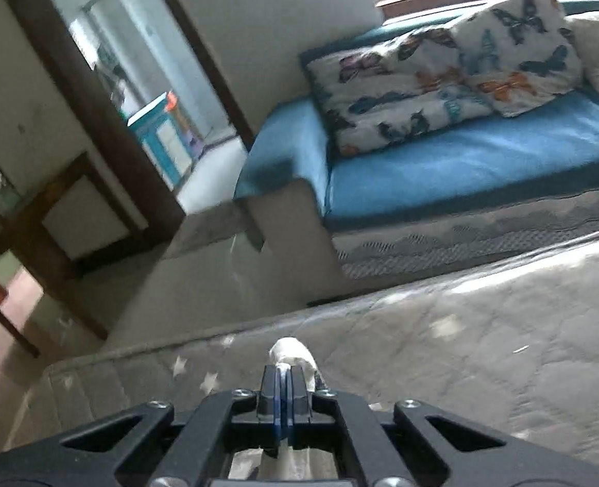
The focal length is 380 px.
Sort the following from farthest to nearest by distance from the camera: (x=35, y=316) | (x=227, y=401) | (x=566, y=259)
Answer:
(x=35, y=316)
(x=566, y=259)
(x=227, y=401)

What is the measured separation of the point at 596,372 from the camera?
0.195m

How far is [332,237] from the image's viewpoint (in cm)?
109.8

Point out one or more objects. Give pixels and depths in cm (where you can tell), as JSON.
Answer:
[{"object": "doorway", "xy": [137, 81], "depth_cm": 364.7}, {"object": "blue sofa", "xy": [487, 158], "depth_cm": 101.6}, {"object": "white garment", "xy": [294, 351]}]

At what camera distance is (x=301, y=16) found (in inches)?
58.99

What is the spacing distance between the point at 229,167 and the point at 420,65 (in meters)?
2.049

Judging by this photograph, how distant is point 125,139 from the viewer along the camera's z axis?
2125 millimetres

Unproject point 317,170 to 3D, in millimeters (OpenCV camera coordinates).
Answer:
(54, -224, 1158)

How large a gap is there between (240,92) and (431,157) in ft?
3.357

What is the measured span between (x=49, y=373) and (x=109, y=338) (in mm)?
1528

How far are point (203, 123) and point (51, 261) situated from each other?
2.348 meters

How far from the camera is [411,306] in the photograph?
0.314 metres

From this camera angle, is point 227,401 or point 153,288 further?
point 153,288

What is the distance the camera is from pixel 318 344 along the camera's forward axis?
323mm

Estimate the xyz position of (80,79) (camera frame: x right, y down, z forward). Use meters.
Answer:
(-1.251, -0.996, 1.833)

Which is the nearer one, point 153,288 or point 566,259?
point 566,259

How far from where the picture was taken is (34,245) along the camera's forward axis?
2.107m

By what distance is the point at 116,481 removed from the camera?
0.049 metres
